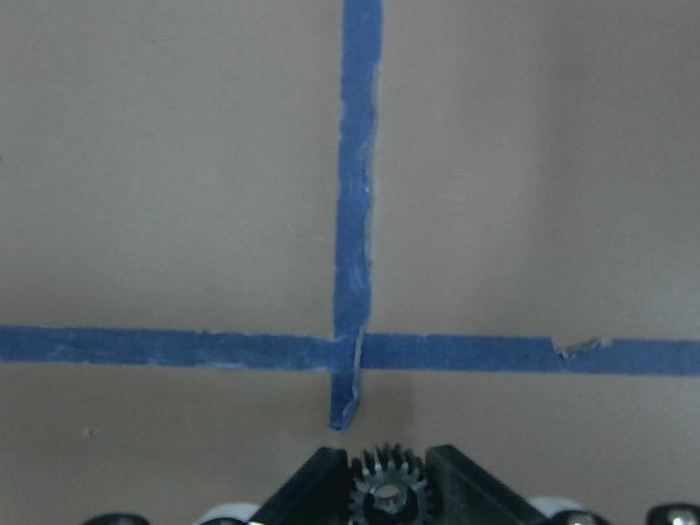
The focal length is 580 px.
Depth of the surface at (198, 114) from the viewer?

15.1 cm

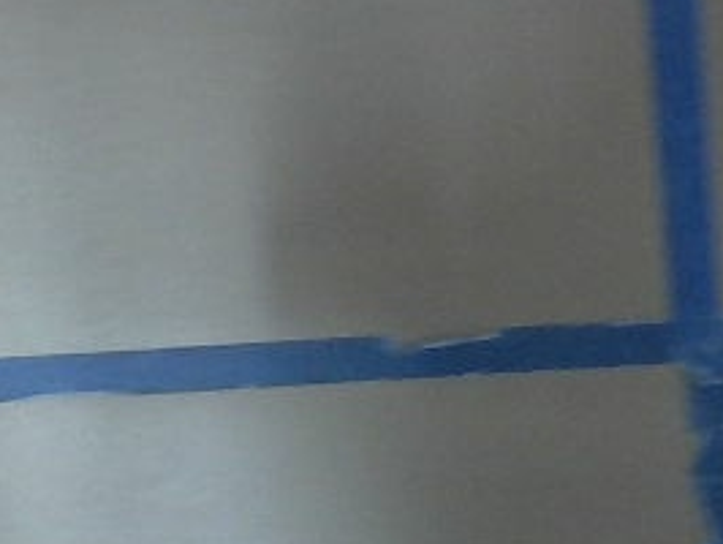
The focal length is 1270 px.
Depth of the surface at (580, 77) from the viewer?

25.9 cm

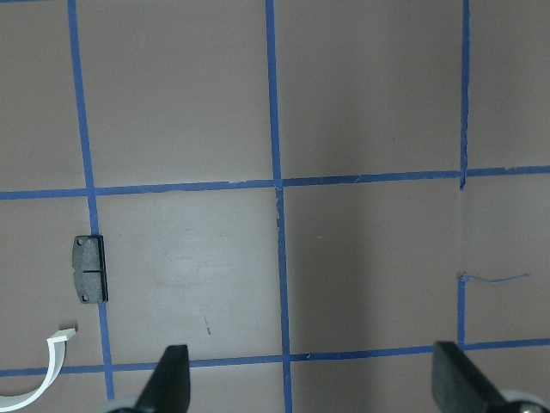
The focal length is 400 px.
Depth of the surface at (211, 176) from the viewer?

50.9 cm

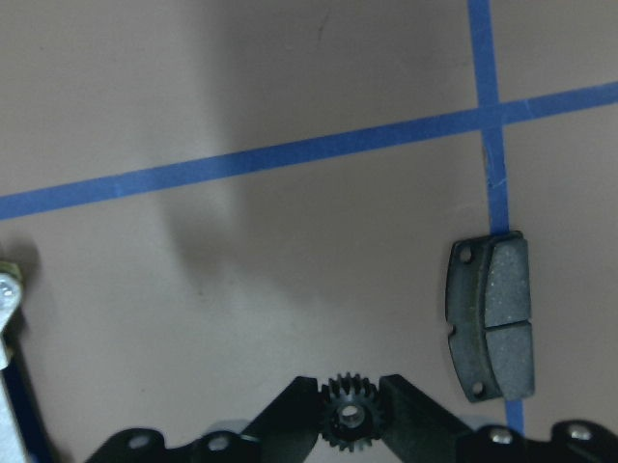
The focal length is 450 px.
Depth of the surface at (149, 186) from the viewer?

18.7 cm

